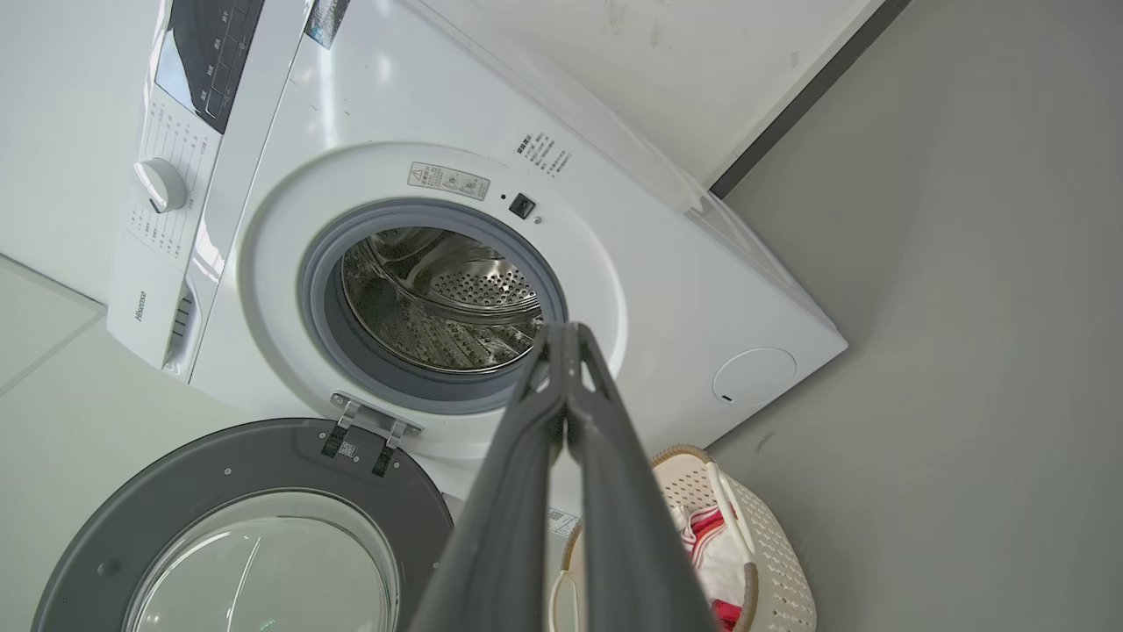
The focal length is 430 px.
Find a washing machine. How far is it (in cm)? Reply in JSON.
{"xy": [404, 204], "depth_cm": 47.4}
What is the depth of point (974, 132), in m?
0.592
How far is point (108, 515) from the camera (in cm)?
46.0
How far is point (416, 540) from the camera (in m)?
0.622
